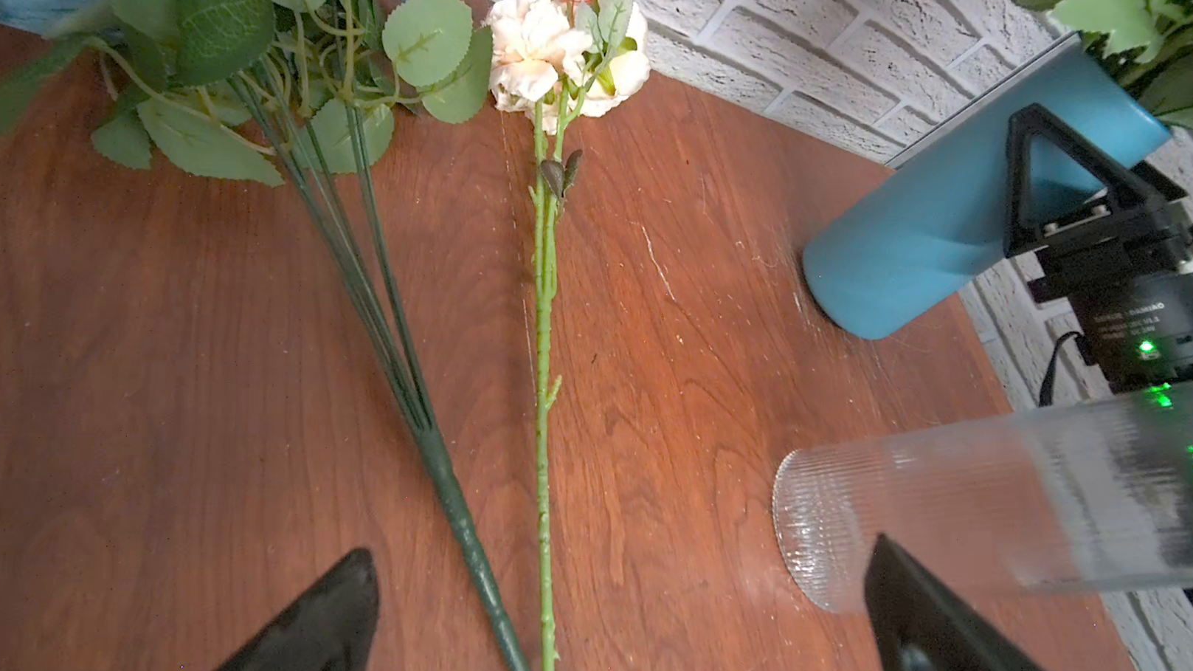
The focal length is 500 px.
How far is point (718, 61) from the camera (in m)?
0.48
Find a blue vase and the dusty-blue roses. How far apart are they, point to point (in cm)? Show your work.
Blue vase: at (924, 254), depth ~ 35.4 cm
Dusty-blue roses: at (223, 17), depth ~ 14.4 cm
Gap across the image ~ 33.5 cm
Depth gap = 35.4 - 14.4 = 21.0 cm
Total distance = sqrt(gap across the image**2 + depth gap**2) = sqrt(33.5**2 + 21.0**2) = 39.5 cm
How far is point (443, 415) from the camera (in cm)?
21.4
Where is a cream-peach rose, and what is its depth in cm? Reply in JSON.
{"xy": [566, 54], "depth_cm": 28.4}
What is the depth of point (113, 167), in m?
0.18
